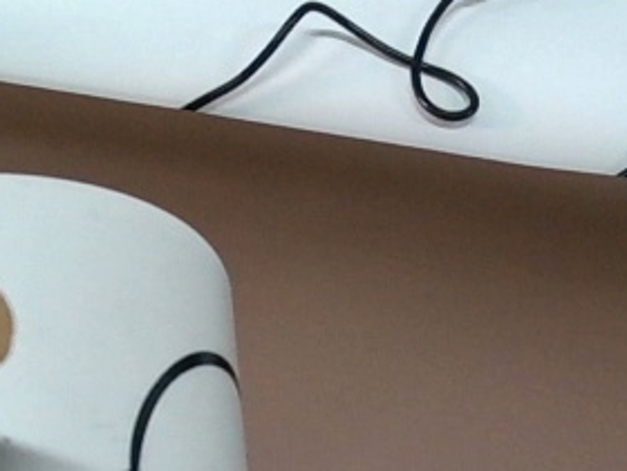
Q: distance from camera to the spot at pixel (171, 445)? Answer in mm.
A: 140 mm
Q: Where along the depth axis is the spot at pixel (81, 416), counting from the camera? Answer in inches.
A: 5.2 in
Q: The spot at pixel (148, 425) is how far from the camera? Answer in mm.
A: 139 mm
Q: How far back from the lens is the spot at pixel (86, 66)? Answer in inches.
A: 22.6 in
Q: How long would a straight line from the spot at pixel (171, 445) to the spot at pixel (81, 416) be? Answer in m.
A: 0.016 m
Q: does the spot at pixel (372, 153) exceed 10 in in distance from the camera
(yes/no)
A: yes
